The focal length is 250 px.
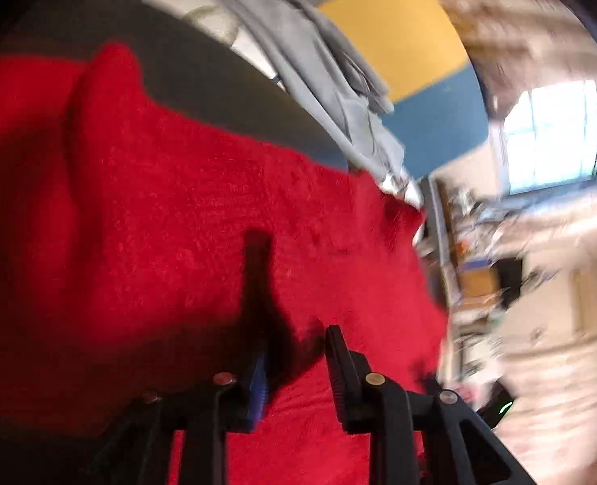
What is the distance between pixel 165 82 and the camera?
0.111m

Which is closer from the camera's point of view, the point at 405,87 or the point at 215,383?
the point at 215,383

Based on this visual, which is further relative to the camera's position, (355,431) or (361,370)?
(361,370)

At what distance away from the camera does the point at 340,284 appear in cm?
17.1

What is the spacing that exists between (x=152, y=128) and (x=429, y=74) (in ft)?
2.622

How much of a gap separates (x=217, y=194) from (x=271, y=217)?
0.115 ft

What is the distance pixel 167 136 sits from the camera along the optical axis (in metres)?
0.102

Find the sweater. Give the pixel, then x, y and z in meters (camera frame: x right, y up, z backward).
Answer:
(183,226), at (-0.051, 0.008, -0.101)

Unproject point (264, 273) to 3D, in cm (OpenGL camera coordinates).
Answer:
(-1.7, -1.6, -12.4)

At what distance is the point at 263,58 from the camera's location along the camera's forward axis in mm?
352

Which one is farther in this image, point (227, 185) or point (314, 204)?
point (314, 204)

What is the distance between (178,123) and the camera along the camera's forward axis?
0.107m

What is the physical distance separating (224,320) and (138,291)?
0.135 ft

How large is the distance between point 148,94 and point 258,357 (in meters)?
0.148

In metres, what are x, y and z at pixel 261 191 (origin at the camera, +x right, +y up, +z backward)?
(-0.021, 0.029, -0.138)

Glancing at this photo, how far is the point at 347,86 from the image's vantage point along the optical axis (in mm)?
512

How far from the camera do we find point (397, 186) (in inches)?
26.31

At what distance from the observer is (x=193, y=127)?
113 millimetres
